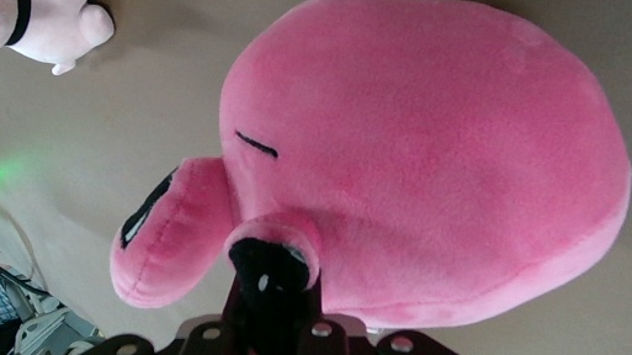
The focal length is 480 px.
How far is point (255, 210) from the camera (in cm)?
16.1
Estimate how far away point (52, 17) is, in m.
0.42
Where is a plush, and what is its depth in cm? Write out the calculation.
Location: (428, 154)
Edges: (222, 146), (630, 182)
Apparent size = √((630 - 222)² + (182 - 146)²) = 410 px
Real size ≈ 14.7 cm
Distance from the camera = focal length · real size / apparent size = 480 · 14.7 / 410 = 17.2 cm
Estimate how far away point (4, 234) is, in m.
1.01
